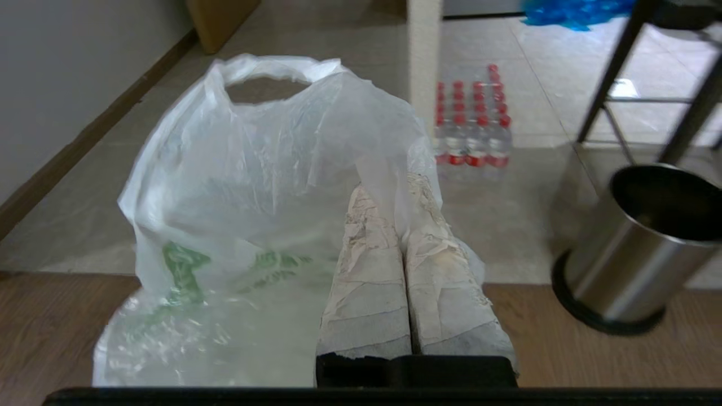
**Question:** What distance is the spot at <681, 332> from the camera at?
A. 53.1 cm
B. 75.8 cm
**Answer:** B. 75.8 cm

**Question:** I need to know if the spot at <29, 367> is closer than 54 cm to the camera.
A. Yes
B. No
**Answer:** B. No

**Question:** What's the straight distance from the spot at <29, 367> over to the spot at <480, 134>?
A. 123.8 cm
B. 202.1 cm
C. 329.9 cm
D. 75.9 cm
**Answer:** A. 123.8 cm

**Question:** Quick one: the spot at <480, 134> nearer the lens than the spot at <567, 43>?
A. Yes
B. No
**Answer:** A. Yes

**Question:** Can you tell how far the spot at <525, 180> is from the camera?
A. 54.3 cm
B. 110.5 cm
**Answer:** B. 110.5 cm

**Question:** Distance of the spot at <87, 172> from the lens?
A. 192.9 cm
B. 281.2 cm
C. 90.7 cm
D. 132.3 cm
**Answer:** D. 132.3 cm

